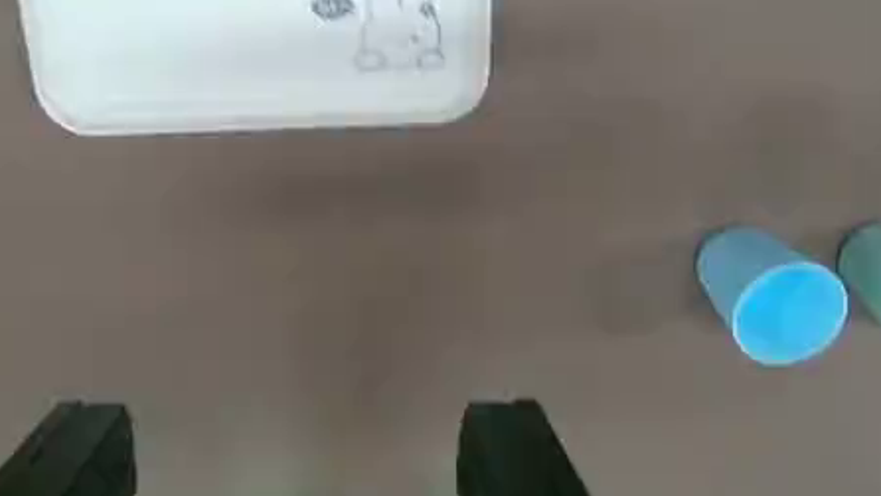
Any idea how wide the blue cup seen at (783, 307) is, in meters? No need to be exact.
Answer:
Roughly 0.07 m.
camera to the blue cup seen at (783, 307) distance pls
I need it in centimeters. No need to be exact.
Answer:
Roughly 52 cm.
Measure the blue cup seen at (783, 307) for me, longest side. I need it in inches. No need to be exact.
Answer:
Roughly 4 in.
